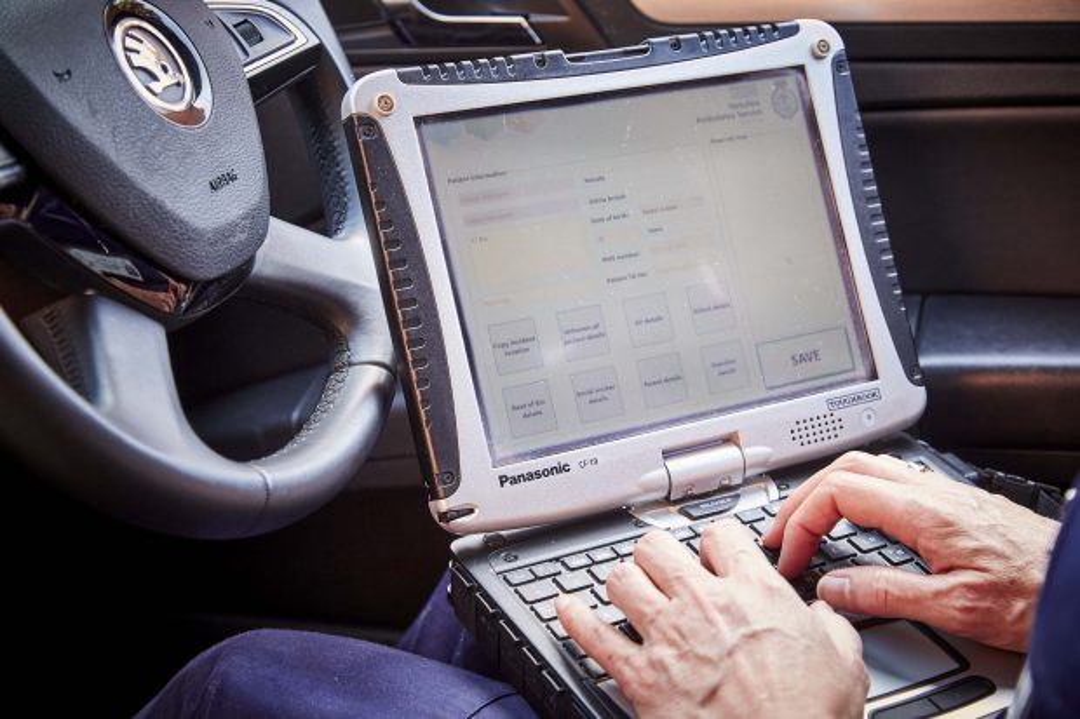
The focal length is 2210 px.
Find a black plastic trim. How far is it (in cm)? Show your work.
Position in the image: (600, 58)
Endpoints: (401, 79), (798, 30)
Size in the image = sqrt((798 - 401)**2 + (79 - 30)**2) = 400 px
Real size ~ 21.4 cm
Distance from the camera = focal length * real size / size in the image = 2210 * 21.4 / 400 = 118.2 cm
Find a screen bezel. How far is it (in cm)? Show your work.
Position in the image: (631, 453)
Endpoints: (391, 317), (892, 275)
Size in the image = sqrt((892 - 391)**2 + (317 - 275)**2) = 503 px
Real size ~ 26.6 cm
Distance from the camera = focal length * real size / size in the image = 2210 * 26.6 / 503 = 116.9 cm
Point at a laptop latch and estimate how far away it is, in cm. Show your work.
Position in the image: (704, 469)
Endpoints: (668, 477), (744, 458)
Size in the image = sqrt((744 - 668)**2 + (477 - 458)**2) = 78 px
Real size ~ 4.2 cm
Distance from the camera = focal length * real size / size in the image = 2210 * 4.2 / 78 = 119.0 cm
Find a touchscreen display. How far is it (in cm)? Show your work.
Position in the image: (641, 258)
Endpoints: (450, 265), (843, 251)
Size in the image = sqrt((843 - 450)**2 + (265 - 251)**2) = 393 px
Real size ~ 21.1 cm
Distance from the camera = focal length * real size / size in the image = 2210 * 21.1 / 393 = 118.7 cm
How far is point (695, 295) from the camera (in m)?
1.193
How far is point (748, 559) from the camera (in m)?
1.061
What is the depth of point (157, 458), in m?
1.046
